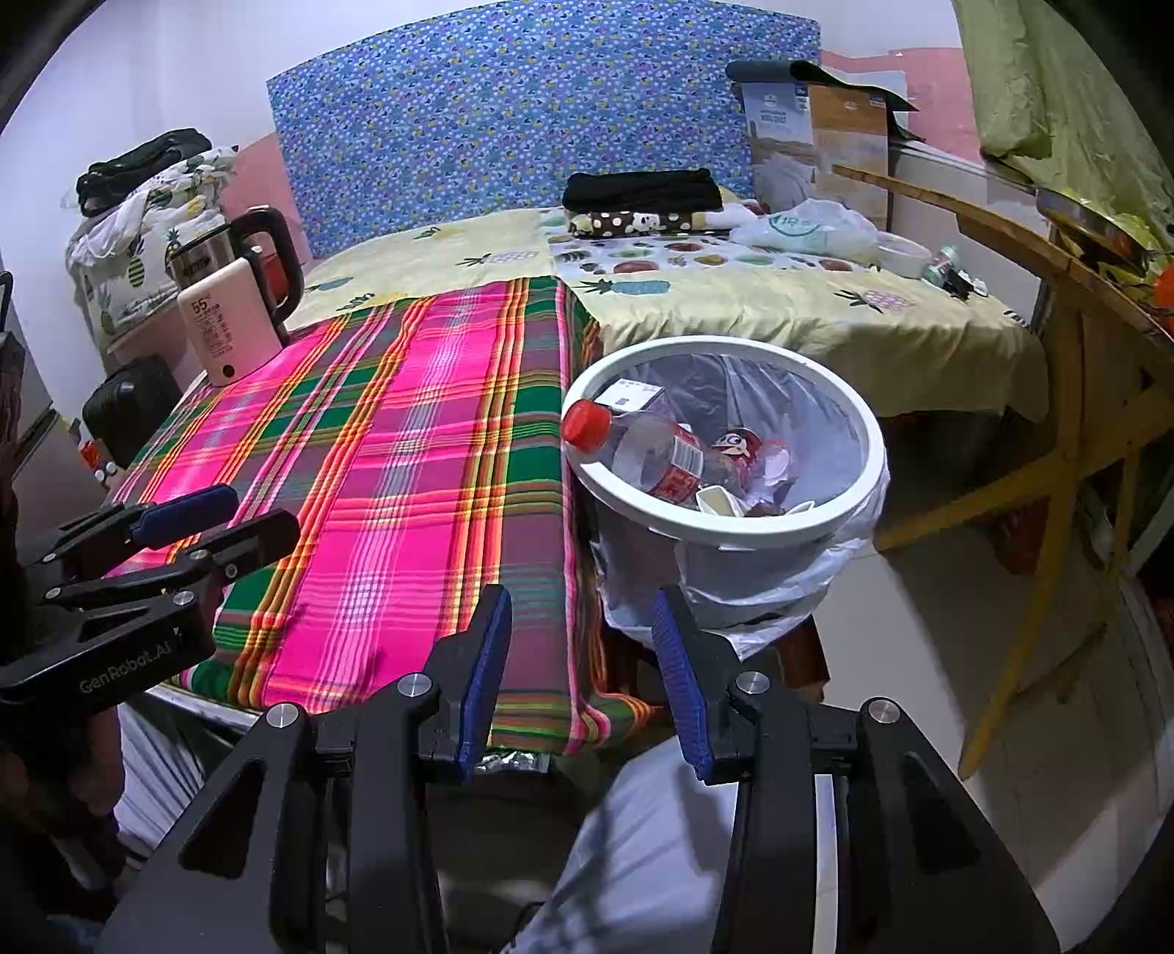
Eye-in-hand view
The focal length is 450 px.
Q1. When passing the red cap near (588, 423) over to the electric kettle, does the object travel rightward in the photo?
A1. no

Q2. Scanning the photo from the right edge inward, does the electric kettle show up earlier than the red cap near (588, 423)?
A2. no

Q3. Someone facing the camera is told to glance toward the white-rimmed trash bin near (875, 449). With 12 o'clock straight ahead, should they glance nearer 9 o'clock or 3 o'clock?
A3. 9 o'clock

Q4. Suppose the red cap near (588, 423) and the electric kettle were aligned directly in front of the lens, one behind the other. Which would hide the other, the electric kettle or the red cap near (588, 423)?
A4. the red cap

